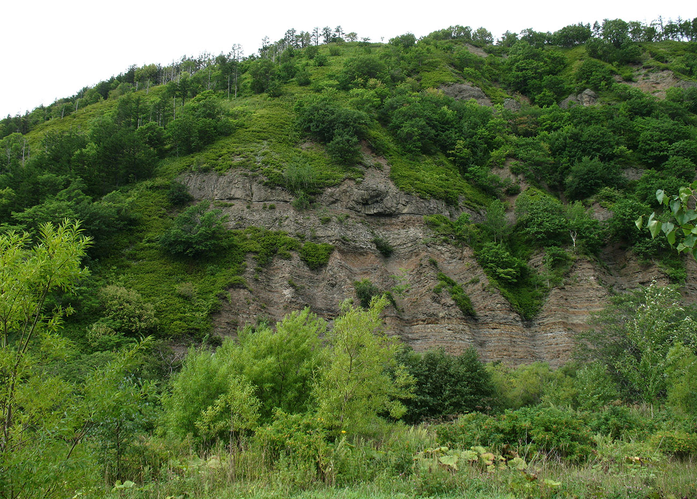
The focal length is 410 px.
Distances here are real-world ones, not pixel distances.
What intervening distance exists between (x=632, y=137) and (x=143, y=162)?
60.6 metres

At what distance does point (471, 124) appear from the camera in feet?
189

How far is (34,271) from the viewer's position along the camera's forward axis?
5828 millimetres

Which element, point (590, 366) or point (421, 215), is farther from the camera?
point (421, 215)

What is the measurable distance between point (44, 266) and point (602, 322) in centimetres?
3126

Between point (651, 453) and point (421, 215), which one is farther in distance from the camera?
point (421, 215)

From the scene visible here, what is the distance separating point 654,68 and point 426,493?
89.8 m

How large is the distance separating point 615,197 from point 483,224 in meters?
15.0

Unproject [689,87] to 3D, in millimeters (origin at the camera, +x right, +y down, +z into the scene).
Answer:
(52532, -24923, 63438)

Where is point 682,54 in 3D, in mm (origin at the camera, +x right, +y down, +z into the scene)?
(63930, -37169, 78688)

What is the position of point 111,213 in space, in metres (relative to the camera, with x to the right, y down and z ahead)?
(-20.12, -3.08, 34.97)

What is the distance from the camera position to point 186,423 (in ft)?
46.3

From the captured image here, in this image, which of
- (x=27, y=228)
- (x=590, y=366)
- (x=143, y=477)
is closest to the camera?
(x=143, y=477)

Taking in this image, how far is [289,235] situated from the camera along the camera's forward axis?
125 feet

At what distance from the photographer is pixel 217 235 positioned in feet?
118

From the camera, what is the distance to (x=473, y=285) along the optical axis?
36.0 meters

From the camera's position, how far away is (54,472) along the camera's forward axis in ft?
16.7

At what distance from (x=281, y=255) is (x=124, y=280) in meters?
12.3

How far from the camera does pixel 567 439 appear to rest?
37.7 feet

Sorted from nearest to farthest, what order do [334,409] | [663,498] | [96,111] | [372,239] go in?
[663,498] < [334,409] < [372,239] < [96,111]

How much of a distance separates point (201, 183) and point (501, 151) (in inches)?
1446

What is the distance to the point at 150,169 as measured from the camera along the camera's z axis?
44875 millimetres

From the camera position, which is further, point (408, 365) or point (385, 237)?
point (385, 237)
